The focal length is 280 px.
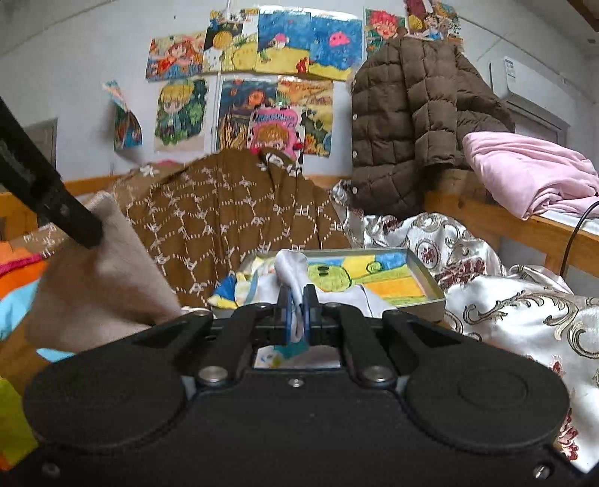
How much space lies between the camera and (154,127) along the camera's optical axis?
1034mm

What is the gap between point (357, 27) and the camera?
3.438 feet

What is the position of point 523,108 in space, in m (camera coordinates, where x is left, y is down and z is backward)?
(-1.217, -0.727, -1.074)

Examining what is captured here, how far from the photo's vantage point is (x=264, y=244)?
558 mm

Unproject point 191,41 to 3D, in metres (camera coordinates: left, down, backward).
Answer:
(0.516, -0.913, -0.981)

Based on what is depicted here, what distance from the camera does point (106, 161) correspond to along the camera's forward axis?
3.360ft

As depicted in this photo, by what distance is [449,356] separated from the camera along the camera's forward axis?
0.06 m

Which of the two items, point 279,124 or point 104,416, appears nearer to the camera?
point 104,416

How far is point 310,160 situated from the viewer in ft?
3.73

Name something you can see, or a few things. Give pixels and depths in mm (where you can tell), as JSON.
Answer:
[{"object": "pink cloth", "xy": [524, 169]}, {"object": "shallow grey box", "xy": [427, 281]}, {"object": "white sock", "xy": [292, 266]}, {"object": "brown puffer jacket", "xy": [404, 124], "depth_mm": 709}]

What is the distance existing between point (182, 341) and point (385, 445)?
0.195 ft

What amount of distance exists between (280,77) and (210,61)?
12.88 inches

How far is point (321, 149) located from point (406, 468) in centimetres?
118.0

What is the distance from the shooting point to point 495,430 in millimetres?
36

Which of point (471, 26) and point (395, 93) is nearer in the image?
point (395, 93)

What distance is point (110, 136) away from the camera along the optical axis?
1006 mm

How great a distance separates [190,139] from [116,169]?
15.06 inches
